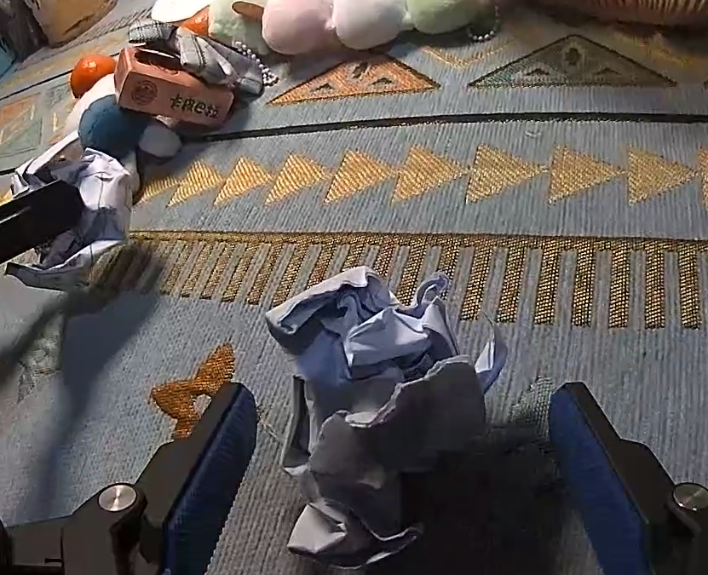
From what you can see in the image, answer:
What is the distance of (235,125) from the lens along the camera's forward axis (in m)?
0.245

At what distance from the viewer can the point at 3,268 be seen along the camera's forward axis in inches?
10.05

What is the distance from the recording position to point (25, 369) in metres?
0.202

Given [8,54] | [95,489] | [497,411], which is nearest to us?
[497,411]

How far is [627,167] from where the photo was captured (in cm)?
15.6

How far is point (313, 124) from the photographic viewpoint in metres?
0.224

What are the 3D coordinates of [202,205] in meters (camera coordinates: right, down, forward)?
(-0.066, -0.034, 0.218)

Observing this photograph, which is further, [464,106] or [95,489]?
[464,106]

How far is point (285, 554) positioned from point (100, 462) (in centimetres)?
7.9

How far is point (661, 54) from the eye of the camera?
0.591ft

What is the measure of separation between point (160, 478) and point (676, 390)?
0.391 feet

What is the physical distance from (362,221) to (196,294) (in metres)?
0.067

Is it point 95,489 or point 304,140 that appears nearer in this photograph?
point 95,489

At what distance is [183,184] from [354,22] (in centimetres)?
11.1

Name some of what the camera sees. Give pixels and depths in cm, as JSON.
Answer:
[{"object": "patterned mat", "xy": [563, 266], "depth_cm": 14.6}, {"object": "grey checked cloth", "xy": [214, 61], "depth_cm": 22.0}]

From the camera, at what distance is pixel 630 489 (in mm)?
72

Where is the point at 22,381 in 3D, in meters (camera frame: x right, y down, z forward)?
(-0.149, 0.044, 0.199)

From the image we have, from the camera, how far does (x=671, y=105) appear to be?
164 millimetres
